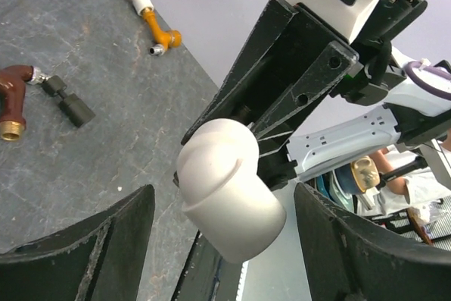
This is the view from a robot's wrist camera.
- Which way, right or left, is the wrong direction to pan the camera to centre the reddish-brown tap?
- Right
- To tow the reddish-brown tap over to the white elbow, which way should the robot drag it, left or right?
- Right
